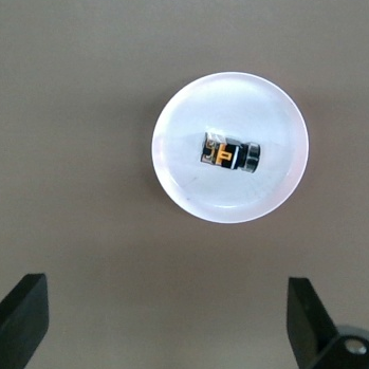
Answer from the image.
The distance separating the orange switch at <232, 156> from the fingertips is 0.31 m.
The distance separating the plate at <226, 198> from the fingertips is 0.36 m.
